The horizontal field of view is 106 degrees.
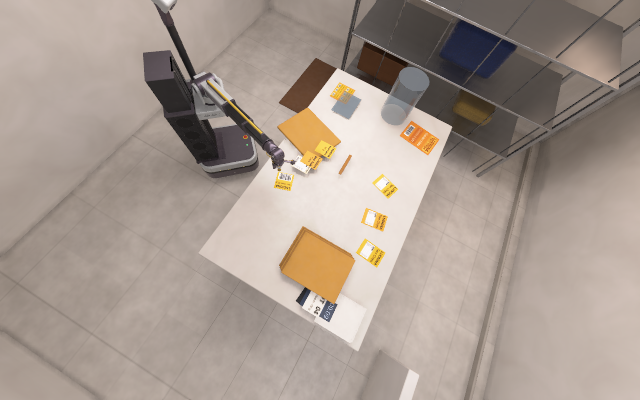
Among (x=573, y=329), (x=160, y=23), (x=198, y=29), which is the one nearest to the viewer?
(x=573, y=329)

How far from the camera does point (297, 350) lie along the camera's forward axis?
2120mm

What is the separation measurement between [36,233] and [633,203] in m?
5.014

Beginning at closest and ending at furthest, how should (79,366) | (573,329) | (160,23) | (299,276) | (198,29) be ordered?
(299,276), (573,329), (79,366), (160,23), (198,29)

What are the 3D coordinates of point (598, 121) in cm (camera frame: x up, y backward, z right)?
(83.0, -255.8, 294.4)

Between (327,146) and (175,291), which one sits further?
(175,291)

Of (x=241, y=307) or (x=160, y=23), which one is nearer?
(x=241, y=307)

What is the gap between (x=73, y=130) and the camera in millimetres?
2132

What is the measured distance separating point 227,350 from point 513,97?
3.351 meters

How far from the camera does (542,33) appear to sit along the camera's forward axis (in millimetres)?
1777

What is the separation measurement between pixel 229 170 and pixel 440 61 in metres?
2.270

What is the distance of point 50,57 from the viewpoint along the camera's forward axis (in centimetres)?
176.5

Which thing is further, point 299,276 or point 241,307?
point 241,307

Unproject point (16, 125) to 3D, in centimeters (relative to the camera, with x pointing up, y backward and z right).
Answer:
(55.0, -178.5, -223.9)

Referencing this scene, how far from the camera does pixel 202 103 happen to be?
71.87 inches

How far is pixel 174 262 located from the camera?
2.259 metres

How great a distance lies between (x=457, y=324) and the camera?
7.675 feet

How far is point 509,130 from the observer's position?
2655 millimetres

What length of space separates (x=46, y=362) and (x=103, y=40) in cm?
262.2

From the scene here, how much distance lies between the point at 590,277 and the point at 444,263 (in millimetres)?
1030

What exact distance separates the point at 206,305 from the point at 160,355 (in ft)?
1.595

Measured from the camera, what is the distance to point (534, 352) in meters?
1.948

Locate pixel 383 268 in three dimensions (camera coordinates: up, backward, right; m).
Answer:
(-0.484, -1.711, 0.449)
